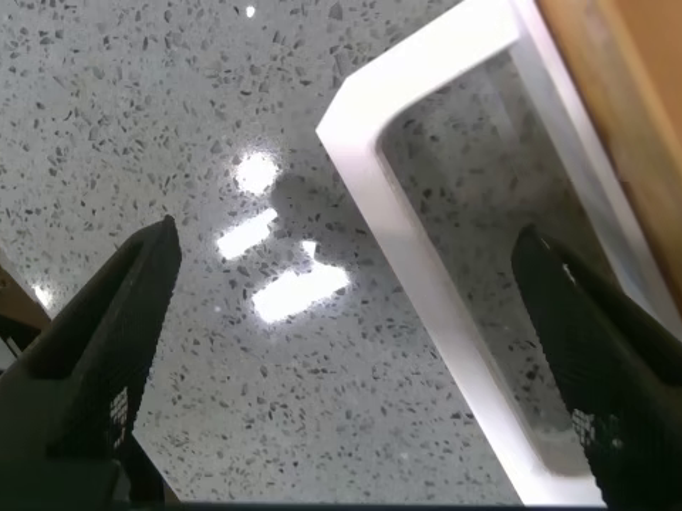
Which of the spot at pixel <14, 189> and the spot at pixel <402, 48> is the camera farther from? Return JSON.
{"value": "spot at pixel <14, 189>"}
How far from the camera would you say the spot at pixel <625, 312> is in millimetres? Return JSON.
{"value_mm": 93}
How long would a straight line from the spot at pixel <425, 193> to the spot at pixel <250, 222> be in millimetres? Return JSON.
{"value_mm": 64}
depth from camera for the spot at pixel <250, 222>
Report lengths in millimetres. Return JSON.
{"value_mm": 172}
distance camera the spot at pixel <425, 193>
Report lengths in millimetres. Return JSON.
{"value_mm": 160}
